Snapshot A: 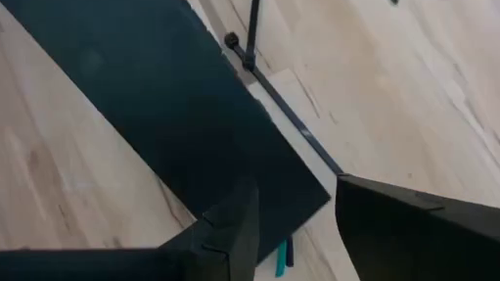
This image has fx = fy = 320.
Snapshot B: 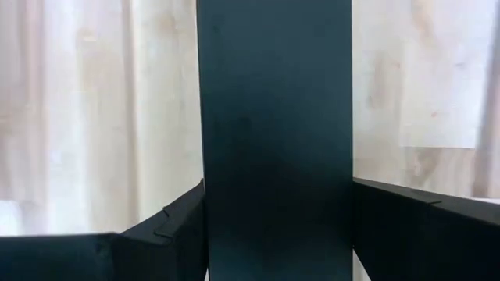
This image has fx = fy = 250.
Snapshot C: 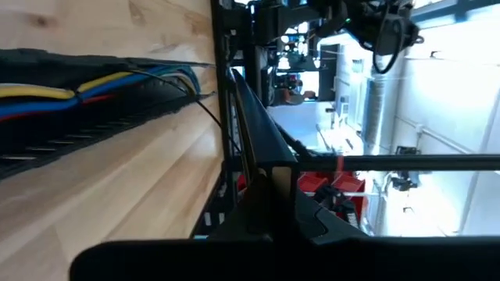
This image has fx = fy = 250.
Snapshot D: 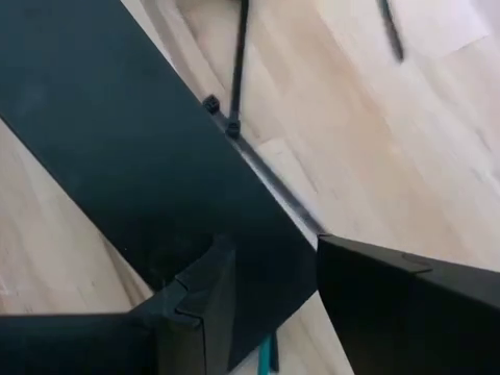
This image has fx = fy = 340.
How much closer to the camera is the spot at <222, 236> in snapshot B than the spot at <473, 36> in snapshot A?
0.116 metres.
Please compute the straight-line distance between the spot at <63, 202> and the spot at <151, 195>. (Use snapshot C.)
0.127 metres.
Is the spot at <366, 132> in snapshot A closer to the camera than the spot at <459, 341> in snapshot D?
No.
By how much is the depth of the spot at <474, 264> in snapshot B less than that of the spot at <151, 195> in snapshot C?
0.252 metres.
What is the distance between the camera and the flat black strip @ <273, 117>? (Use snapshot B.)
0.082 metres.
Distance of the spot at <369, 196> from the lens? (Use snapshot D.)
0.176 metres.
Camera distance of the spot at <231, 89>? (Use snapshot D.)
0.182 metres.
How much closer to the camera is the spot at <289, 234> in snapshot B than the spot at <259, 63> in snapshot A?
0.114 metres.
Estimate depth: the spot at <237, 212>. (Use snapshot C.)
0.070 metres.
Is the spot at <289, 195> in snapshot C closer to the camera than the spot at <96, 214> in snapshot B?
Yes.
